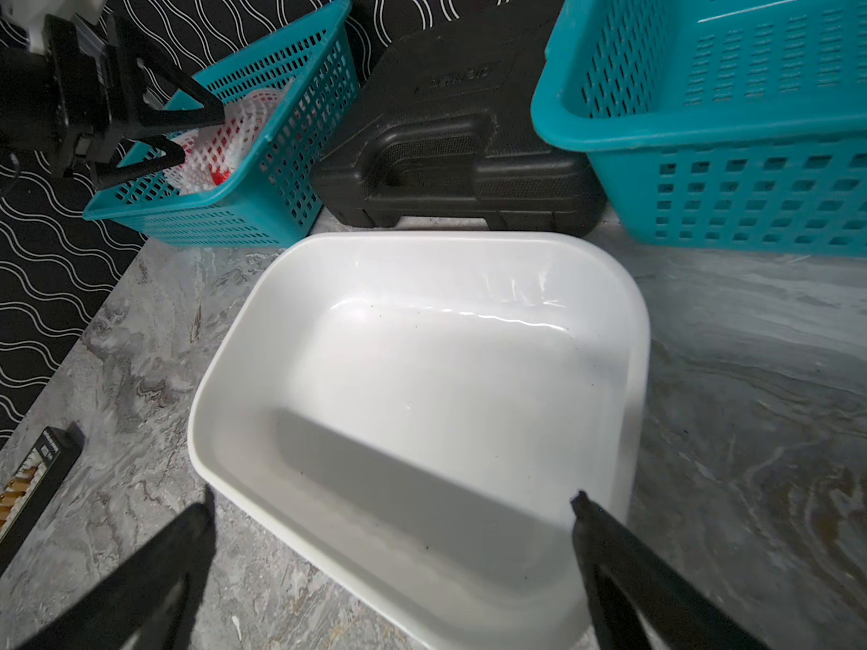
Projected onto the approach axis, the distance from the fingertips to the teal basket @ (746, 116) comes to 65mm.
The horizontal offset in the image from the tool tip to the teal basket @ (746, 116) is 107mm to the right.
For pointing at the teal basket @ (746, 116), the required shift in the wrist image is up.
